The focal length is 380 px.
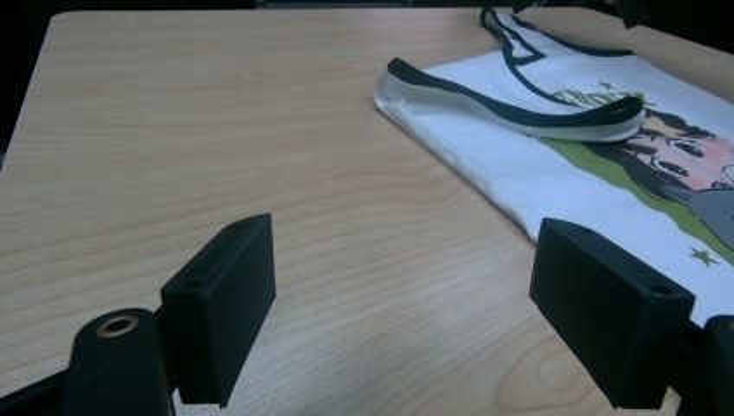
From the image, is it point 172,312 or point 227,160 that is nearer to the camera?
point 172,312

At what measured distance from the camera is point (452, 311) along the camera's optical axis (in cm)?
15.0

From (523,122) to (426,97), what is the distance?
71mm

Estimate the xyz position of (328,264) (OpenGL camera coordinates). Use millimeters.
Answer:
(-17, -24, -161)

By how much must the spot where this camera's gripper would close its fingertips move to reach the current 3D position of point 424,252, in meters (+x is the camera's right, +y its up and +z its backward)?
(0.017, -0.013, -0.059)

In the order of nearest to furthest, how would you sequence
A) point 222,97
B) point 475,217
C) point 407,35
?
point 475,217 < point 222,97 < point 407,35

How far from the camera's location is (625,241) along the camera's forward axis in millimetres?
188

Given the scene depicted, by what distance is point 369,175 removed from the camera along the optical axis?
0.698 ft

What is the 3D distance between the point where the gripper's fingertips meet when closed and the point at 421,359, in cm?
5.1

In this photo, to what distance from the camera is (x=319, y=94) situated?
28.7 cm

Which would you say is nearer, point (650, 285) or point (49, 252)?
point (650, 285)

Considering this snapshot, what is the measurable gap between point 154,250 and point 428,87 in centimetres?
20.4

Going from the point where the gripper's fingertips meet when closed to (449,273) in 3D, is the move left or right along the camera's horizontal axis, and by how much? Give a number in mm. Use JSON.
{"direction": "right", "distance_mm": 26}

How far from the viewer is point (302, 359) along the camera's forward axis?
12.8 centimetres

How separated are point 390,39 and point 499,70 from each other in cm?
13.6

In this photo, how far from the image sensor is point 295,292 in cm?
14.9

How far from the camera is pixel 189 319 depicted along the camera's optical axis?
6.4 cm

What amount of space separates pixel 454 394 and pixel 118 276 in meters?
0.133

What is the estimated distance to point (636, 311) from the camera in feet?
0.218

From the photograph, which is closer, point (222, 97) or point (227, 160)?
point (227, 160)

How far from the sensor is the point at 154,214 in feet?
0.569

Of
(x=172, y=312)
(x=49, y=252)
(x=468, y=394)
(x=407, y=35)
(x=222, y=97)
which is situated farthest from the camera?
(x=407, y=35)

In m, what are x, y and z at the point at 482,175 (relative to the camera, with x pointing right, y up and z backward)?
(0.066, 0.019, -0.214)

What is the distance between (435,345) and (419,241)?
53 millimetres

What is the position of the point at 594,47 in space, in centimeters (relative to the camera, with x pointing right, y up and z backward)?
(29.2, 20.6, -47.8)

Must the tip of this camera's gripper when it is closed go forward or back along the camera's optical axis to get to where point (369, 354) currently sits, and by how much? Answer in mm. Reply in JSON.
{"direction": "forward", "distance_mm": 19}

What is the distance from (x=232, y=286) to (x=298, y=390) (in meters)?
0.064
